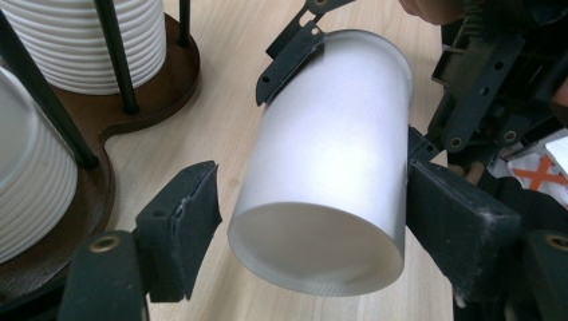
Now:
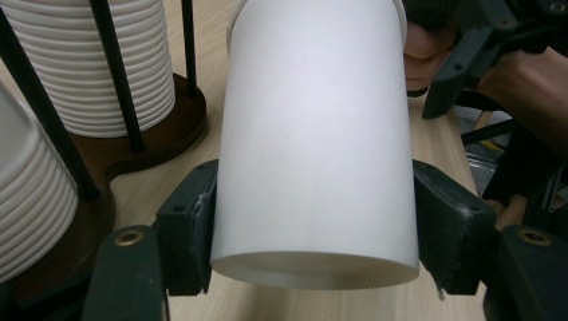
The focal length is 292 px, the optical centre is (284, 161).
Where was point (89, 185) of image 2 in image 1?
[88, 156]
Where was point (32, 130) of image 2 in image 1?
[31, 112]
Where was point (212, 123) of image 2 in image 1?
[205, 79]
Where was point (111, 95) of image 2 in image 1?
[103, 55]
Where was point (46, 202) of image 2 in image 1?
[52, 182]
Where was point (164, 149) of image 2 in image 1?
[159, 111]
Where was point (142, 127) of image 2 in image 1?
[135, 85]
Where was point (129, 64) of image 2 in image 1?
[123, 23]
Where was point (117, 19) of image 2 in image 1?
out of view
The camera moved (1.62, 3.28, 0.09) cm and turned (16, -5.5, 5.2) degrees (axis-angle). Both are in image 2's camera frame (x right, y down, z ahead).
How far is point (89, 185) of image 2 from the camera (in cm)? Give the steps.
Same point in image 1: (88, 156)
Lens distortion: small
Corrected for the turn = (88, 156) rotated by (-16, 5.5, -5.2) degrees = (123, 254)
Disparity in y = 254 − 185 = 69 px
Pixels from centre = 254 − 161 = 93 px
Depth = (focal length × move down − pixels from centre × move ahead) / disparity = (292 × 3.28 − 93 × 0.09) / 69 = (957.76 − 8.37) / 69 = 949.39 / 69 = 13.8 cm
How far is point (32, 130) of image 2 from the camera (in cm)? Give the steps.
Same point in image 1: (31, 112)
Lens distortion: small
Corrected for the turn = (31, 112) rotated by (-16, 5.5, -5.2) degrees = (76, 215)
Disparity in y = 215 − 130 = 85 px
Pixels from centre = 215 − 161 = 54 px
Depth = (focal length × move down − pixels from centre × move ahead) / disparity = (292 × 3.28 − 54 × 0.09) / 85 = (957.76 − 4.86) / 85 = 952.9 / 85 = 11.2 cm
